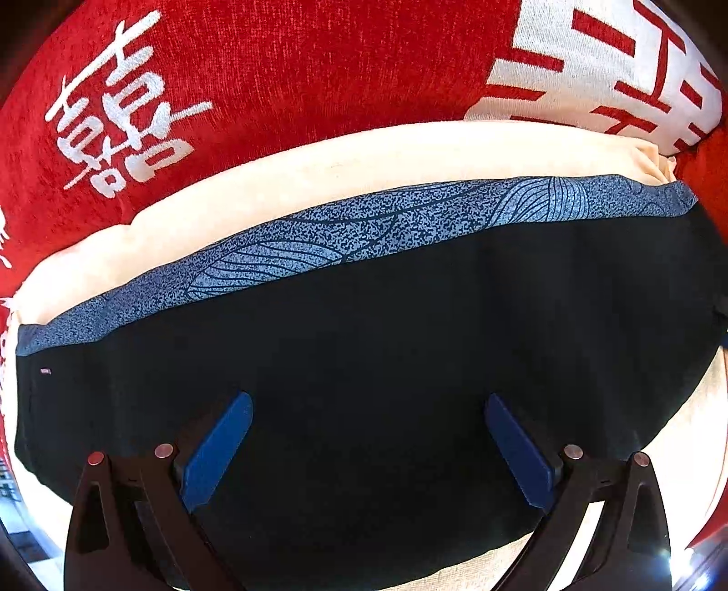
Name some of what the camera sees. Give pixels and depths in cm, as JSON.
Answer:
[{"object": "cream cloth", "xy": [318, 168], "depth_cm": 14.4}]

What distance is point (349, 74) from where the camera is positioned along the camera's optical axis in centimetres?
10.4

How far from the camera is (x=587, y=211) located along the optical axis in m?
0.111

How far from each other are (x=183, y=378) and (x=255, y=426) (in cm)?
4.6

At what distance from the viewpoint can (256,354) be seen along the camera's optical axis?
113 mm

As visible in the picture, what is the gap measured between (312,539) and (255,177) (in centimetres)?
19.1

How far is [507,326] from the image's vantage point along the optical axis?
0.104m

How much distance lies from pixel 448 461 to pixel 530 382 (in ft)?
0.150

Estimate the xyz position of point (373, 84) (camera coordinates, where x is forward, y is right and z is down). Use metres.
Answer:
(0.113, 0.003, -0.117)

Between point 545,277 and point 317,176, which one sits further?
point 317,176

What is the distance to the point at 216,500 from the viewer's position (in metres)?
0.093

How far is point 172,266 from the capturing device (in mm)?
124

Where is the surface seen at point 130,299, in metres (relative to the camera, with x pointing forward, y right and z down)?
(0.126, -0.145, -0.005)

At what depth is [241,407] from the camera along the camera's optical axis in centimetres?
9.5

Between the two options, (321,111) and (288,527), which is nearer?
(288,527)

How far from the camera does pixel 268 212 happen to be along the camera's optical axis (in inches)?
5.57

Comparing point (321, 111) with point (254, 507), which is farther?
point (321, 111)

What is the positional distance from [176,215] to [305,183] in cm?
9.6
